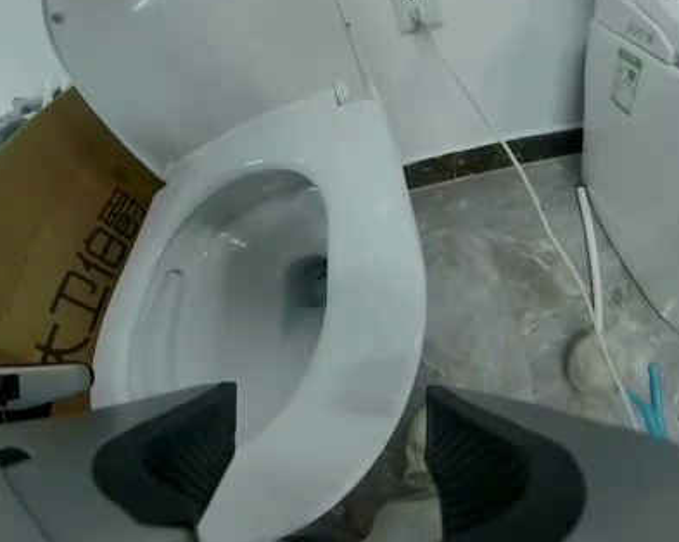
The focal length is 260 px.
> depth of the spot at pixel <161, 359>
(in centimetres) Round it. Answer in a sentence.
Relative to the camera, the spot at pixel <161, 359> sits at a depth of 27 centimetres.
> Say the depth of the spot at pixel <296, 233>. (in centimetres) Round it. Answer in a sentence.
The spot at pixel <296, 233> sits 41 centimetres from the camera.
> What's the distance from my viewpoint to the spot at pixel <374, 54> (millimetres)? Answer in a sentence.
The spot at pixel <374, 54> is at a depth of 415 millimetres.
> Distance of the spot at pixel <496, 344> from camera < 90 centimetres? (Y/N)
Y
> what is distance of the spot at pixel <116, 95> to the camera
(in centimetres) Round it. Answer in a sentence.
Measured from the camera, the spot at pixel <116, 95> is 24 centimetres away.
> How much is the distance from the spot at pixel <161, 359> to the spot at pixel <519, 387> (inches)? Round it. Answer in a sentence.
As the crow flies, the spot at pixel <161, 359> to the spot at pixel <519, 387> is 22 inches.
